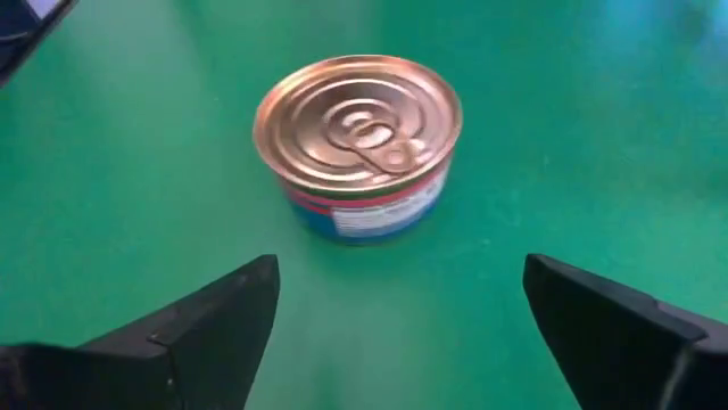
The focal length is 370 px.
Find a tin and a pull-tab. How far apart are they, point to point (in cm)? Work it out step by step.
Tin: pixel (357, 126), depth ≈ 15.1 cm
Pull-tab: pixel (378, 141), depth ≈ 14.5 cm
Difference across the image ≈ 1.1 cm
Depth difference = 15.1 − 14.5 = 0.6 cm
Total distance = √(difference across the image² + depth difference²) = √(1.1² + 0.6²) = 1.3 cm
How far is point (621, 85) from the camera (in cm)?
22.5
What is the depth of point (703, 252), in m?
0.157
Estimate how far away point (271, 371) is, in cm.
13.9
